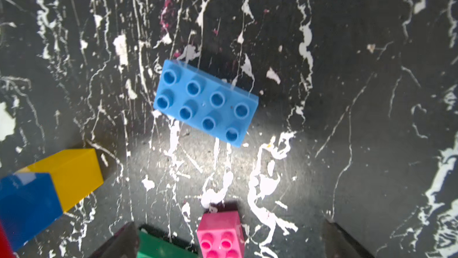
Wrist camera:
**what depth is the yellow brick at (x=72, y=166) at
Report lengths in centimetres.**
around 15.0 centimetres

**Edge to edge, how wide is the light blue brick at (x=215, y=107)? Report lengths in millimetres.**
around 34 millimetres

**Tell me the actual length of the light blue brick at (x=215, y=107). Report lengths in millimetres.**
around 63 millimetres

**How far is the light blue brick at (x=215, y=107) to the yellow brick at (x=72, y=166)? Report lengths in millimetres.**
around 124 millimetres

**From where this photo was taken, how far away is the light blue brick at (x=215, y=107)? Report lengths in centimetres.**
around 11.9 centimetres

